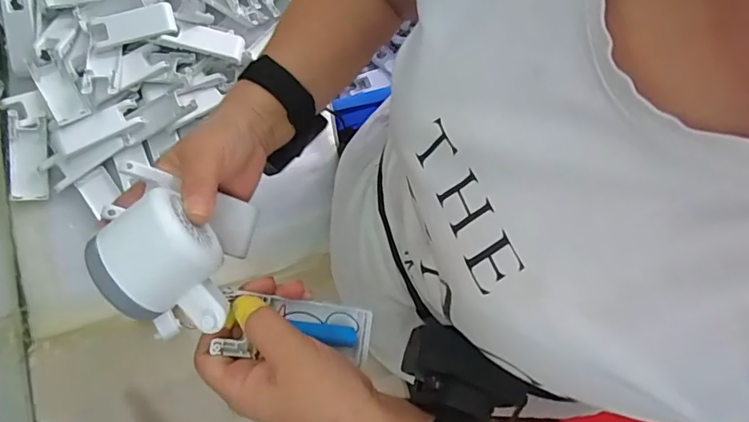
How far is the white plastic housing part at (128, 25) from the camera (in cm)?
60.7
